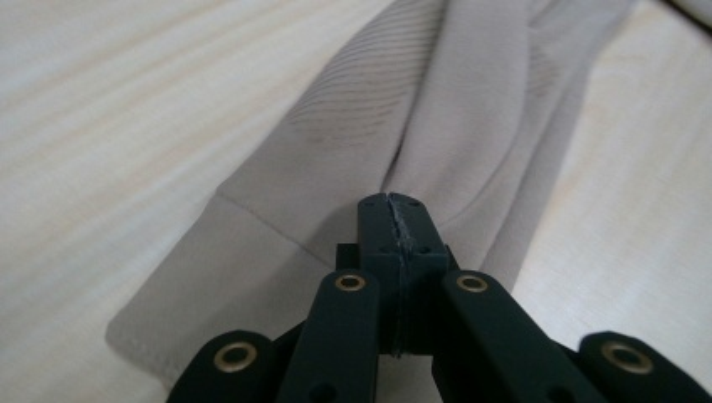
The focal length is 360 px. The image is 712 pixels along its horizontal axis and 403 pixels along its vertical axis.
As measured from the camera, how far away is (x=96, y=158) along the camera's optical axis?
120 millimetres

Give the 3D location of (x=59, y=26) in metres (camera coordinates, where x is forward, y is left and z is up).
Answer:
(0.138, 0.113, 0.067)

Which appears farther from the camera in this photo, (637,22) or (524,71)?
(637,22)

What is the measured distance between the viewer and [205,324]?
0.287 ft

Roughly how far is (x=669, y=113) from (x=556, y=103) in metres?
0.049

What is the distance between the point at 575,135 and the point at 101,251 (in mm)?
170

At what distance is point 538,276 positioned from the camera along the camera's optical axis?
11.8cm

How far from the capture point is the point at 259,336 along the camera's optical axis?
0.061 metres

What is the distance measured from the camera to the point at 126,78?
0.132 meters

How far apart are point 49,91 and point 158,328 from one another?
0.100 metres

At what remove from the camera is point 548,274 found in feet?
0.390

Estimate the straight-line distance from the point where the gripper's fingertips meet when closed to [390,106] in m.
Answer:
0.042

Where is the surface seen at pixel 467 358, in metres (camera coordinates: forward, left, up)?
(0.060, -0.019, -0.026)

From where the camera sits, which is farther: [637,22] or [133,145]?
[637,22]

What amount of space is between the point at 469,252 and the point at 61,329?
11.5 cm

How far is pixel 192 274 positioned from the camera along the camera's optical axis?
94 mm

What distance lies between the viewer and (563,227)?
126 mm

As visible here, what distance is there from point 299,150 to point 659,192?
13.3cm

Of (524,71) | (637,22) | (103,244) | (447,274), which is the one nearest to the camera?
(447,274)

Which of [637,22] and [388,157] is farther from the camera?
[637,22]

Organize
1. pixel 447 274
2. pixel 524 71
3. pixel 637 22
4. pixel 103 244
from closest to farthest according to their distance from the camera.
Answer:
pixel 447 274 < pixel 103 244 < pixel 524 71 < pixel 637 22

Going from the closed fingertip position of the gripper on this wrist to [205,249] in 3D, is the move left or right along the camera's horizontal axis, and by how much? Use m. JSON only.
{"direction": "left", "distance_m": 0.051}

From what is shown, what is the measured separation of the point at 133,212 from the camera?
0.114 metres

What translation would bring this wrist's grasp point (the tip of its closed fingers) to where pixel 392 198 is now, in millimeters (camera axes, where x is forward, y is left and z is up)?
(-12, 0, 7)

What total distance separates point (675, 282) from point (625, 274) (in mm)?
18

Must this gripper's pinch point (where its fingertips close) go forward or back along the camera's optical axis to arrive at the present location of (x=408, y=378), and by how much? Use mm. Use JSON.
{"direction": "back", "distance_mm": 26}

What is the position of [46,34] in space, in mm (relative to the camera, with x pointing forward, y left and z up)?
(136, 116, 63)
